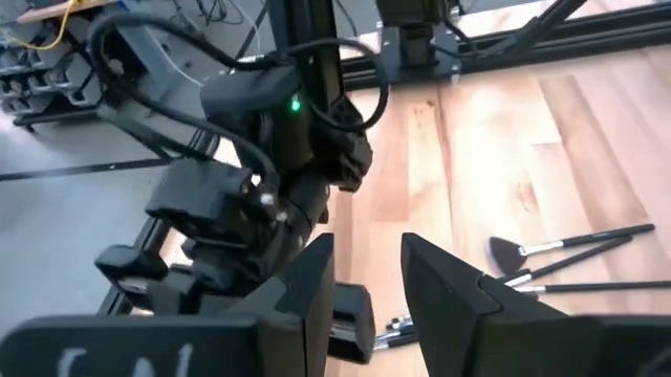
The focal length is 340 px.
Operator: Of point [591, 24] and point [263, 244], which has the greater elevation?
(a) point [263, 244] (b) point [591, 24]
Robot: (a)
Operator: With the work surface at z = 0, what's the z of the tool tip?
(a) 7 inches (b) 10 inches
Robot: (b)
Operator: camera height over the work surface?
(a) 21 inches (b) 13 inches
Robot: (b)
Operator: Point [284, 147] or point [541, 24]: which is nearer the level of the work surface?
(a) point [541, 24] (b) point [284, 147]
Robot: (a)
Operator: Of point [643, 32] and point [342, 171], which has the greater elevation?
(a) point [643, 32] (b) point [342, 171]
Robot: (b)
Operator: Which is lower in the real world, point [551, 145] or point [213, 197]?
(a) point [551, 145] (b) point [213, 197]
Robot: (a)
